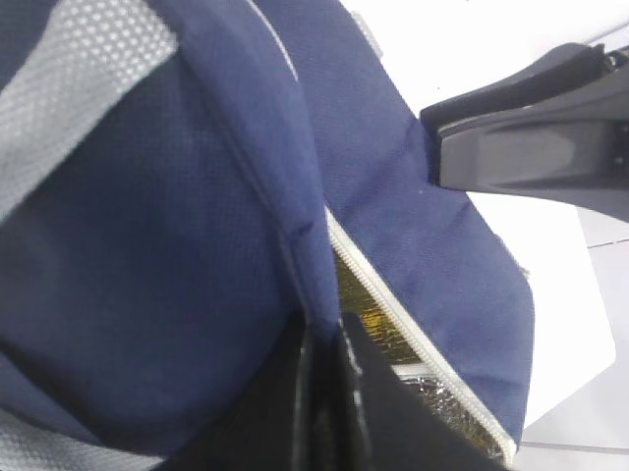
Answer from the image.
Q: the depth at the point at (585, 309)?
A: 70.4 cm
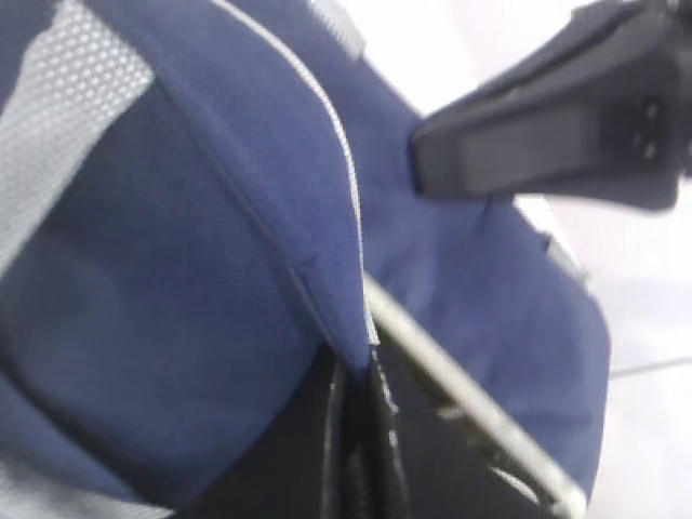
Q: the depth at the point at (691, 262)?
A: 78.9 cm
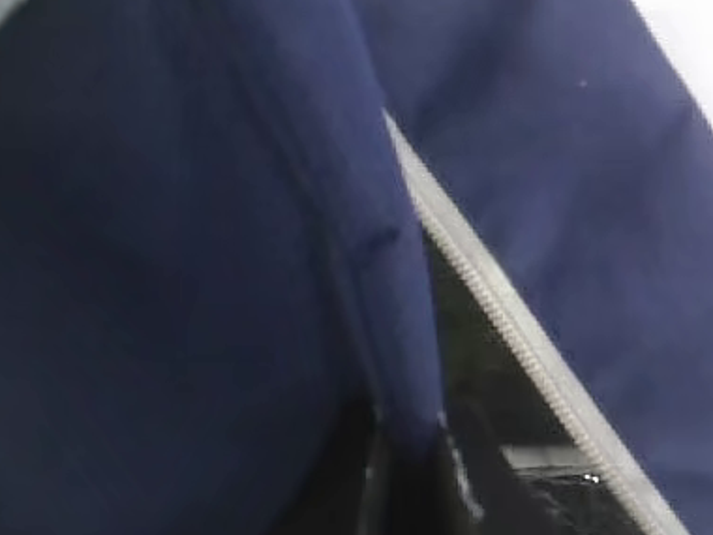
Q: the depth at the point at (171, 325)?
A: 11.5 cm
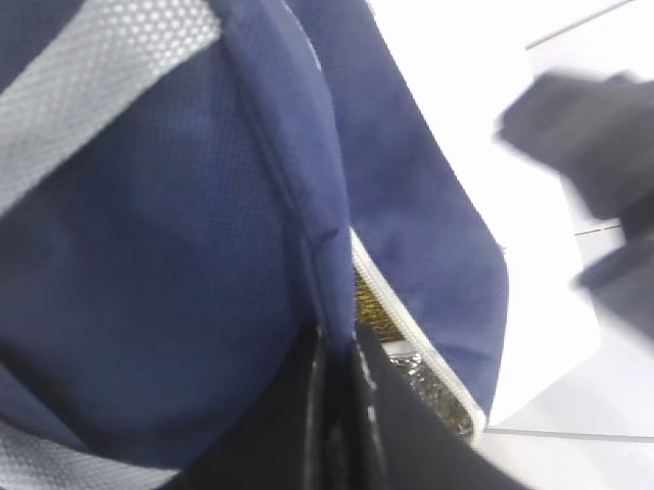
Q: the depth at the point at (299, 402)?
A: 8.9 cm
